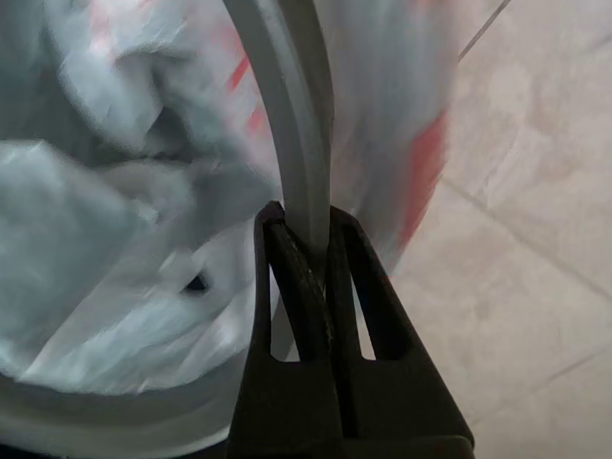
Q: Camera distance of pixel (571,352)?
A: 18 in.
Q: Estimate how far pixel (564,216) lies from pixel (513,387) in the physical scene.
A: 9 in.
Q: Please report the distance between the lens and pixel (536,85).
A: 13 in.
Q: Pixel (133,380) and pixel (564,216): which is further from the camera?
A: Pixel (564,216).
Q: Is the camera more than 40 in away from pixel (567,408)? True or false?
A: False.
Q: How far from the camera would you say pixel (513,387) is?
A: 20 in.
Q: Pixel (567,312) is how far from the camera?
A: 18 in.
